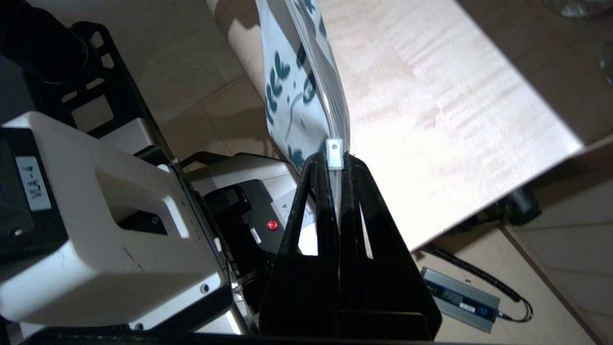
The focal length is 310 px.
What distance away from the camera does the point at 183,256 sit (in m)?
0.329

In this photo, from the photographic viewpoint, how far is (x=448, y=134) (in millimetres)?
265

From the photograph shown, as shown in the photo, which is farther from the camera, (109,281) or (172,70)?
(172,70)

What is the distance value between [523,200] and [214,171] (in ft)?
2.334

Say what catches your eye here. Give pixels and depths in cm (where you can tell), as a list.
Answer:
- small white zip slider (334, 154): 12.6 cm
- bag (297, 90)
- power adapter (462, 299): 86.9 cm

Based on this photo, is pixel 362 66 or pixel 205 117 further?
pixel 205 117

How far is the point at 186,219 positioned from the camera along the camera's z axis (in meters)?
0.395

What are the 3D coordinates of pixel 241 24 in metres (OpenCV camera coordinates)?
(-0.069, -0.153, 0.320)

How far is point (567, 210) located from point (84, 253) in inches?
31.56

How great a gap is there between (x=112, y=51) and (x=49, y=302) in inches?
17.53

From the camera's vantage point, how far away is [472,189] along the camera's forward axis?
0.252 metres

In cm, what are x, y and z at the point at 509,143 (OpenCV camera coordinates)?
(16.9, -2.3, 25.7)

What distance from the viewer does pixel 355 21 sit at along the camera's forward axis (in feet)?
0.987

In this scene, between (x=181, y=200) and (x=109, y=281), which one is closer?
(x=109, y=281)

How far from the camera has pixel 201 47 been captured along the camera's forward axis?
1.215m

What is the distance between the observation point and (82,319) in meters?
0.247

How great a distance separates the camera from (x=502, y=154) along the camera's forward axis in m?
0.256

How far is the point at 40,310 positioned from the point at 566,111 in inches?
16.41
